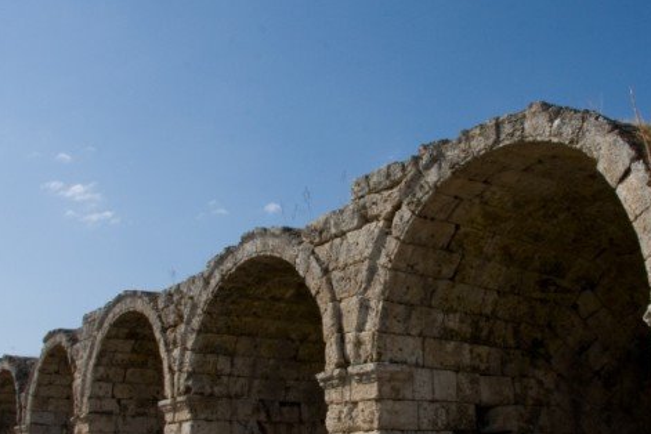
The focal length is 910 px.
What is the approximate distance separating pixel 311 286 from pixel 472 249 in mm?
1841

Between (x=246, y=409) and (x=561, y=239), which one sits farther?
(x=246, y=409)

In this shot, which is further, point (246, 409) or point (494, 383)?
point (246, 409)

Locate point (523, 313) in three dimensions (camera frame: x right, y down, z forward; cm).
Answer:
(209, 101, 951)

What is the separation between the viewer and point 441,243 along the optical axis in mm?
8734

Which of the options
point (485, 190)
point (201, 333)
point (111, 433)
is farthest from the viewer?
point (111, 433)

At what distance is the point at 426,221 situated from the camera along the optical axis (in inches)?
337

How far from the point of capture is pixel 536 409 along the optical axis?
9536 millimetres

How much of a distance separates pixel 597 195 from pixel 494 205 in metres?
1.00

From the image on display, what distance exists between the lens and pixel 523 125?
753cm

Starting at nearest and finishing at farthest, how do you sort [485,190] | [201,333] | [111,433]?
[485,190], [201,333], [111,433]

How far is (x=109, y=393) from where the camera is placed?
598 inches

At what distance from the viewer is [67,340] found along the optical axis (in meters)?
16.9

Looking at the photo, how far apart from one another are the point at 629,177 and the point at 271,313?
6.56 m

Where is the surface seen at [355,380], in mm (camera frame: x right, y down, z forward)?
(291, 1571, 8687)

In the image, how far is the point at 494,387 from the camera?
926 cm

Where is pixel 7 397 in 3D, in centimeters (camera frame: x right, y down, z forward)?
(-722, 412, 2112)

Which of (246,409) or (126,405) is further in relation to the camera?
(126,405)

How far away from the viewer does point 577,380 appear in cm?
989

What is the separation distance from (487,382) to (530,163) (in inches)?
98.6

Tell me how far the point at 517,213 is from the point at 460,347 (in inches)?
58.3

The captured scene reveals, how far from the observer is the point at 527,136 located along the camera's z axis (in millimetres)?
7479

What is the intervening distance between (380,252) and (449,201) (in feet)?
2.81
